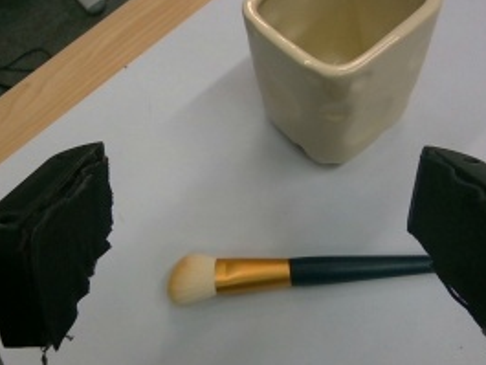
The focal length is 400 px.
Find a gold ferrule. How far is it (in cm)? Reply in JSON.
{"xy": [246, 276], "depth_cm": 24.3}
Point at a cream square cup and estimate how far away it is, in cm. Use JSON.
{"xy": [342, 13], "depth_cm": 26.4}
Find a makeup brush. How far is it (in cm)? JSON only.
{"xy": [206, 277], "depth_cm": 24.5}
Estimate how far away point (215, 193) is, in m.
0.29
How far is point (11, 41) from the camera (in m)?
1.45
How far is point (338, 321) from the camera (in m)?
0.23
